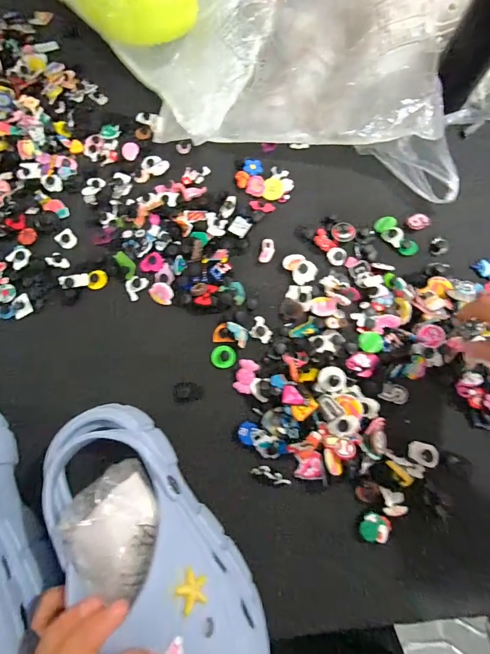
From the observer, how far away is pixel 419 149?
46.5 centimetres

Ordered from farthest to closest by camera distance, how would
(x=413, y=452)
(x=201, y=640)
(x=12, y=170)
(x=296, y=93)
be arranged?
(x=296, y=93) → (x=12, y=170) → (x=413, y=452) → (x=201, y=640)

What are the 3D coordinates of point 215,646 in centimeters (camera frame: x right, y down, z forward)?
(-2.4, 21.1, 26.4)

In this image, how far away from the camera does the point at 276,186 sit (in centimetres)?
44.8

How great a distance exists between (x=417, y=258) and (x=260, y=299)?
0.20m

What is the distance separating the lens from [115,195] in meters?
0.42

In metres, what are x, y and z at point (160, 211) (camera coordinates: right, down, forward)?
(-0.113, -0.155, 0.435)

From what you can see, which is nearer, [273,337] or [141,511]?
[141,511]

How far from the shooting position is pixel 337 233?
1.437 ft

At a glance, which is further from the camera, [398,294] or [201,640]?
[398,294]

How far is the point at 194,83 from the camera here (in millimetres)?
416

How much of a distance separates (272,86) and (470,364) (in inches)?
17.68

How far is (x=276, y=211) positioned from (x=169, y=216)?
0.14 m

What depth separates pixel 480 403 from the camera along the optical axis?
386mm

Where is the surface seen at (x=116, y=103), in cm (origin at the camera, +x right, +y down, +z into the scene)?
(-19.6, -34.2, 48.2)

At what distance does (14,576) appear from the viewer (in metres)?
0.28

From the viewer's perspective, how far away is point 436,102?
427 mm

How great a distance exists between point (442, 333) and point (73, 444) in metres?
0.37

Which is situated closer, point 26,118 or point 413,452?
point 413,452

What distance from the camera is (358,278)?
42.0 centimetres

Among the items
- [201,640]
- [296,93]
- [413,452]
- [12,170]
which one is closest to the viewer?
[201,640]

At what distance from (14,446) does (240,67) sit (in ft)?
1.62

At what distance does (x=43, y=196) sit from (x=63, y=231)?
2.40 inches
